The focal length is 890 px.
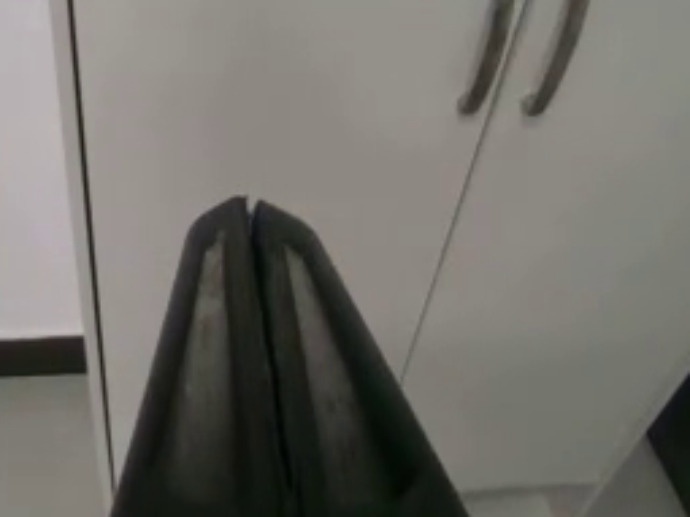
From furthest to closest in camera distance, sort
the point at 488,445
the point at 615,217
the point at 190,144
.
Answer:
the point at 488,445
the point at 615,217
the point at 190,144

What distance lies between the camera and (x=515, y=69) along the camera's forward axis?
1.822 ft

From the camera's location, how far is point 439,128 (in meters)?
0.579

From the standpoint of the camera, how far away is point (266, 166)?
0.565 meters

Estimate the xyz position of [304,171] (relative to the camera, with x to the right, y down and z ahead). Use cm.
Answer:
(-2.8, -5.6, 57.5)

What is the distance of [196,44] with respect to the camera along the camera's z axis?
48.4 cm

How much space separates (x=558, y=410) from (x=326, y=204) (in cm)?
38.2

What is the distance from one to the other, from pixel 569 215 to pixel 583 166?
45 mm

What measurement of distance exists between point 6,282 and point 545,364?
0.595 meters

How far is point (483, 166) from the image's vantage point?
0.614 metres

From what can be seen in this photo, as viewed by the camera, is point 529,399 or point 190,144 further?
point 529,399

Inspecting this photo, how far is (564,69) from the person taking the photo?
0.556 metres

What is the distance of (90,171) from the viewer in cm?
52.6

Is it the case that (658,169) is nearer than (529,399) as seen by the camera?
Yes

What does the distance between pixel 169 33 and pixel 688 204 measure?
0.405 metres

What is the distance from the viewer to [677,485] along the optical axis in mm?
1156

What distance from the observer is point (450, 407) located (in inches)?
32.73

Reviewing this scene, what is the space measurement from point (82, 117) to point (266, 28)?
11.6cm

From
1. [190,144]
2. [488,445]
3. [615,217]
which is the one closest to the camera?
[190,144]

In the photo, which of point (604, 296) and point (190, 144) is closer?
point (190, 144)

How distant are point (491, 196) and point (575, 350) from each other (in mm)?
224

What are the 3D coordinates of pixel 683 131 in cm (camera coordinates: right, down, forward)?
(21.5, -8.3, 63.0)

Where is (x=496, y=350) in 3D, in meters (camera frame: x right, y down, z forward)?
(0.122, 0.077, 0.778)
